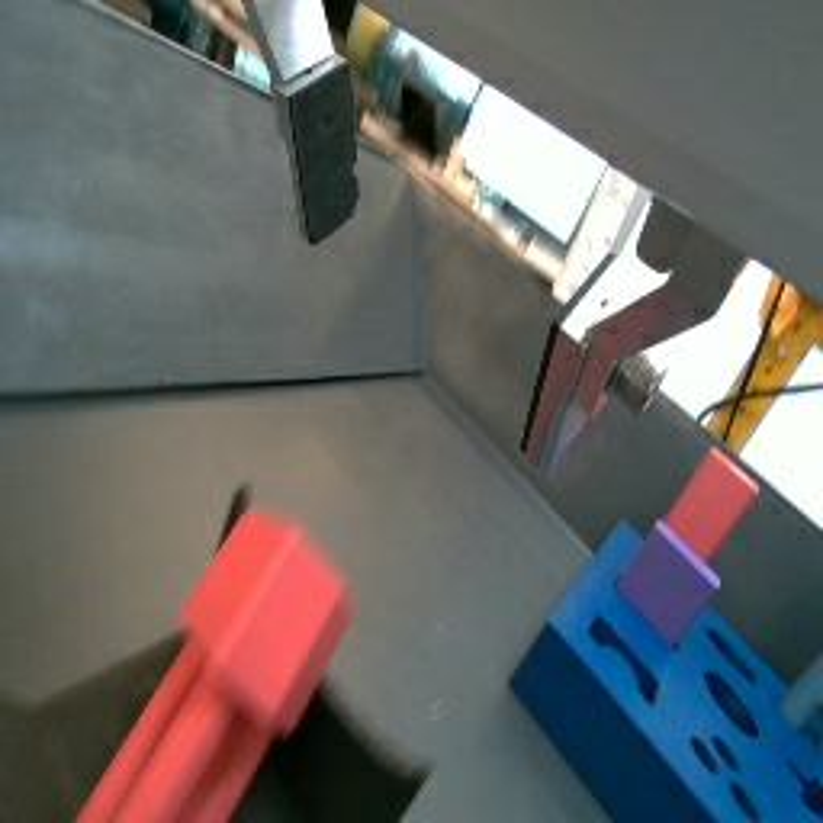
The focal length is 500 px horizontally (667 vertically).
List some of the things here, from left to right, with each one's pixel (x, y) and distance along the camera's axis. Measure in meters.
red plastic object: [268, 618]; 0.163 m
purple block: [667, 580]; 0.383 m
blue block with holes: [692, 731]; 0.324 m
red plastic object: [718, 493]; 0.412 m

